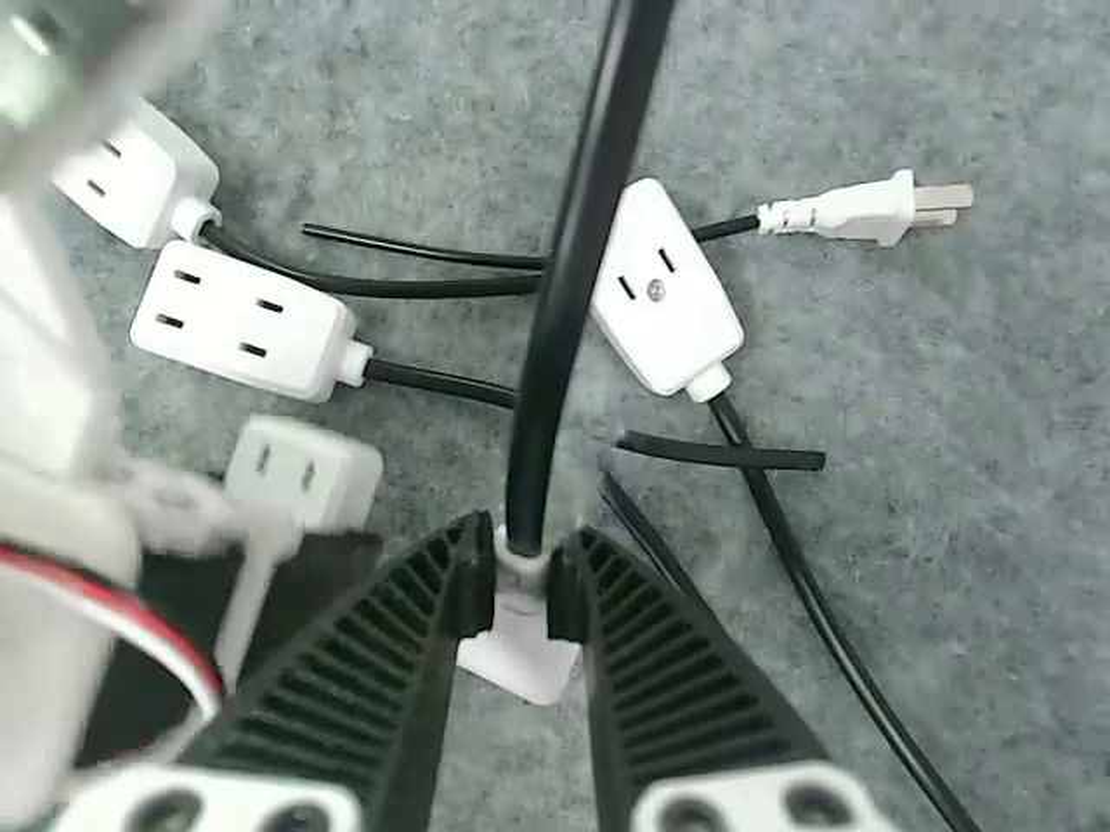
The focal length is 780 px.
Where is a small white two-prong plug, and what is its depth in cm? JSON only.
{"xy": [876, 212], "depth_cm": 20.7}
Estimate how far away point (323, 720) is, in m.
0.085
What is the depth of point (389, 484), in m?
0.212
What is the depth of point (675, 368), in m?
0.200
